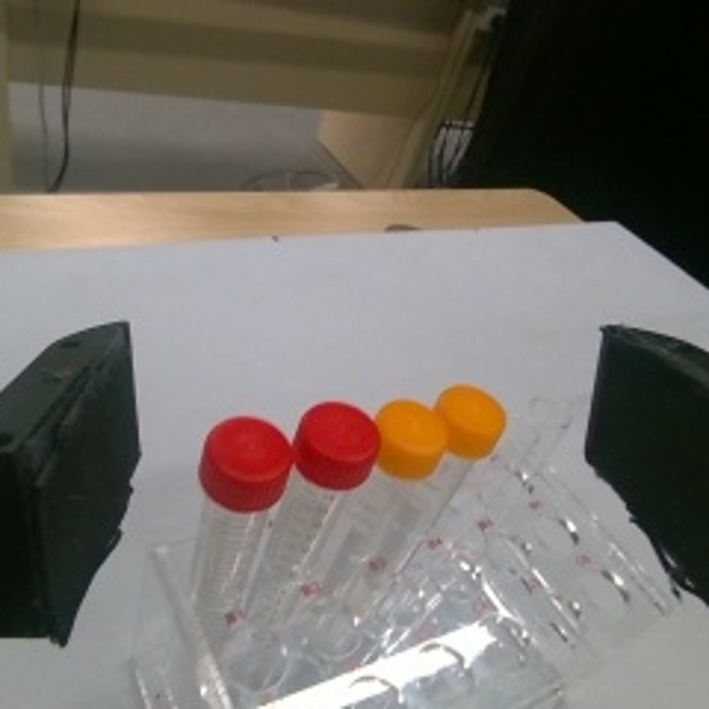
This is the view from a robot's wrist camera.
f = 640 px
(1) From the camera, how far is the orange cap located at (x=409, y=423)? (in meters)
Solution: 0.176 m.
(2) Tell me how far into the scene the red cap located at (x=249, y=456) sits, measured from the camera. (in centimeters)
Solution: 14.7 cm.
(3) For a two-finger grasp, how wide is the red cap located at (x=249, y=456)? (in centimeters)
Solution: 2.0 cm.
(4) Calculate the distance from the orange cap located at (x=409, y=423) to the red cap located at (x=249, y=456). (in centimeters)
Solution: 5.1 cm.
